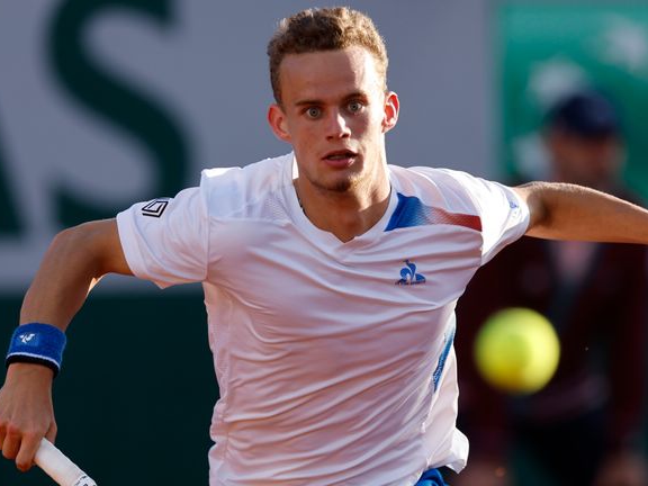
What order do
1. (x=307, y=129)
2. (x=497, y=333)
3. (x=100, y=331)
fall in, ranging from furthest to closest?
(x=100, y=331) → (x=497, y=333) → (x=307, y=129)

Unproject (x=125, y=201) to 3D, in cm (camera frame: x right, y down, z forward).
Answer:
(-105, -22, 1631)

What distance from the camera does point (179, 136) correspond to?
16496mm

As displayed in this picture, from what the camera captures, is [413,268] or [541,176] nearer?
[413,268]

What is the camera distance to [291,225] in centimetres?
893

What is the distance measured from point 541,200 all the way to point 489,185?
0.87ft

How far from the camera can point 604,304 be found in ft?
45.4

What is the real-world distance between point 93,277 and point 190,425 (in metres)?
8.13

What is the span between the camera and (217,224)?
8.67 m

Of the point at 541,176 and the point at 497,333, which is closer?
the point at 497,333

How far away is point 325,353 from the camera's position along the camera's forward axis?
8.98 meters

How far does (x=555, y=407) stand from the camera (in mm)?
13504

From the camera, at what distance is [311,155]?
8798 millimetres

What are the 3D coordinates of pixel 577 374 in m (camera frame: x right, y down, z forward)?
(1.12, 0.58, 13.60)

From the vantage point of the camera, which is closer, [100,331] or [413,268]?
[413,268]

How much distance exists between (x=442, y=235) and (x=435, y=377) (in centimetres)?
47

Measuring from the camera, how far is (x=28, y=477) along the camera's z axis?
1657 cm

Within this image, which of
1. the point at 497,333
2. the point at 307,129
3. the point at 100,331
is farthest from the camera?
the point at 100,331

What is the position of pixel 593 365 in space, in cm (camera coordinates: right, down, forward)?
(122, 55, 1392)

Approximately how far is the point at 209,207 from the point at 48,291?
0.59 metres

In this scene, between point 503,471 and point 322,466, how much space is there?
4201 millimetres

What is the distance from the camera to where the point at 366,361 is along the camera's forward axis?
9.06 m

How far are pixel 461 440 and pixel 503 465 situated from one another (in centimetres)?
366
